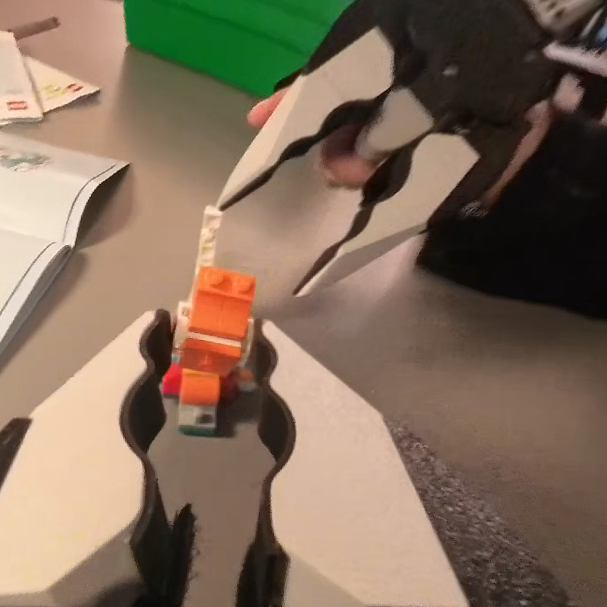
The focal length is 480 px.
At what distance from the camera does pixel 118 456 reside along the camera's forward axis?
0.255 ft

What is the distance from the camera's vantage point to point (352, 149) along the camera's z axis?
29.0 centimetres

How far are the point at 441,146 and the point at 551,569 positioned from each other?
0.589 ft

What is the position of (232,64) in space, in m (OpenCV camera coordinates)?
(-0.080, -0.233, 0.516)

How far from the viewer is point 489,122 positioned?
0.252 m

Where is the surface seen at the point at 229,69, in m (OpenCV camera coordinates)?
(-0.083, -0.230, 0.519)

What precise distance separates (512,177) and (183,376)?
0.778 feet

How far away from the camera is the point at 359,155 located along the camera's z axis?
288 millimetres

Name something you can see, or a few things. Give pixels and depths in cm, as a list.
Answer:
- green bin [226, 10]: 48.8 cm

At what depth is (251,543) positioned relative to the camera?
17.3 centimetres

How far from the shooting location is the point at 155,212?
1.063 ft

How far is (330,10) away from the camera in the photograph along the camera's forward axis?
1.473ft

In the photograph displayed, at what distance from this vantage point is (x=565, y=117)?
1.112 feet
